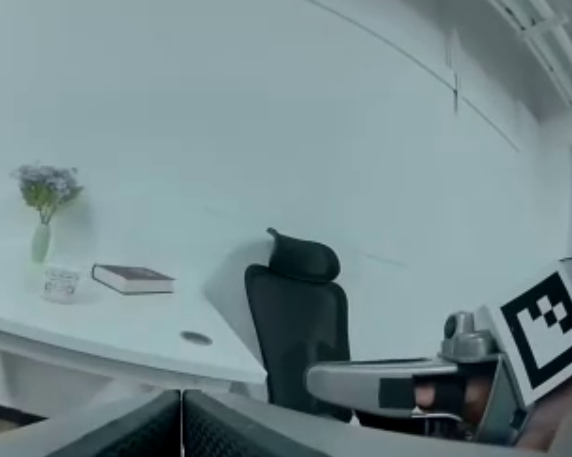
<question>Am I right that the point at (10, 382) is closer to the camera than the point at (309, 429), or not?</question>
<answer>No.</answer>
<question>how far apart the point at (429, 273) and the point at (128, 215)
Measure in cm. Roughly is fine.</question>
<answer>156</answer>
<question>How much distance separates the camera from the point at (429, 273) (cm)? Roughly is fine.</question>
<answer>162</answer>
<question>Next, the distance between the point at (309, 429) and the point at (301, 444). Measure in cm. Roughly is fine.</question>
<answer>1</answer>
